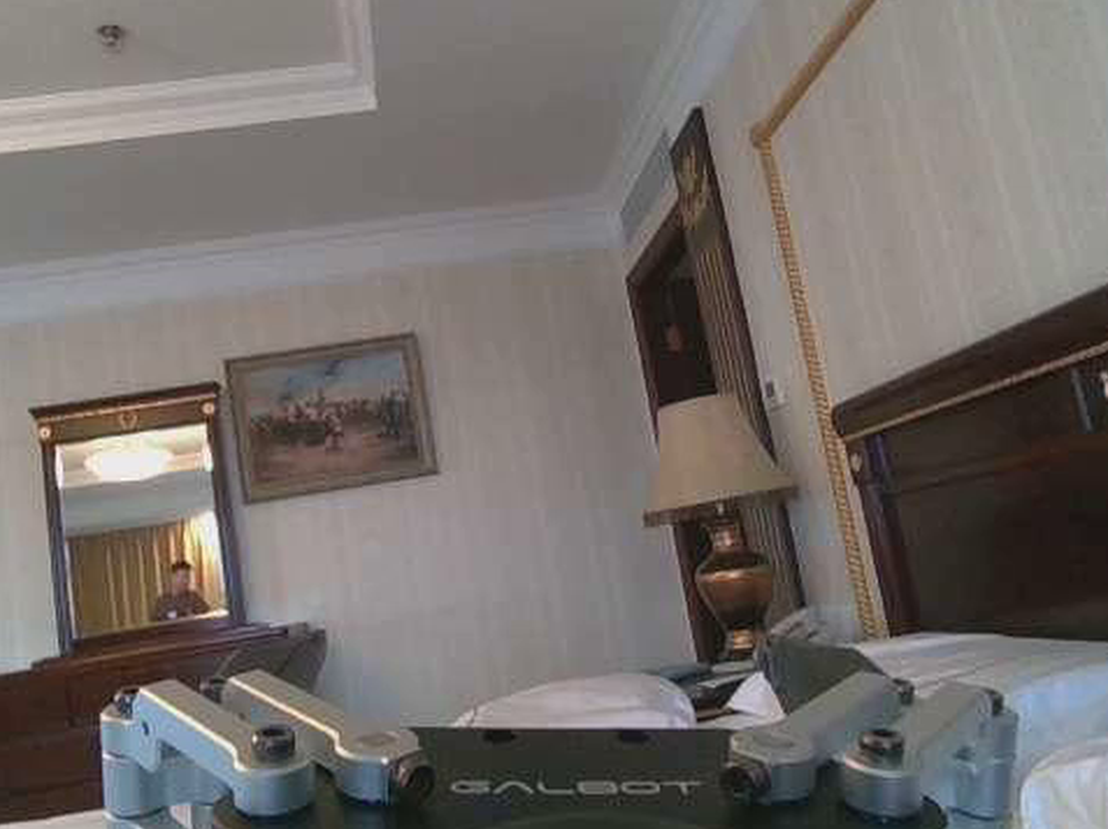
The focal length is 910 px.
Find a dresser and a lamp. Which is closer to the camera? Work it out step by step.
Dresser: pixel (29, 723), depth ~ 289.4 cm
Lamp: pixel (714, 463), depth ~ 231.5 cm
Comparison: 231.5 < 289.4
Closer to the camera: lamp
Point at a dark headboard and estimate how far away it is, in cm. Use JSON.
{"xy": [1039, 502], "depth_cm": 143.5}
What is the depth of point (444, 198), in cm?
355.2
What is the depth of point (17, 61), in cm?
248.1
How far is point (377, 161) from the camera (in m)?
3.17
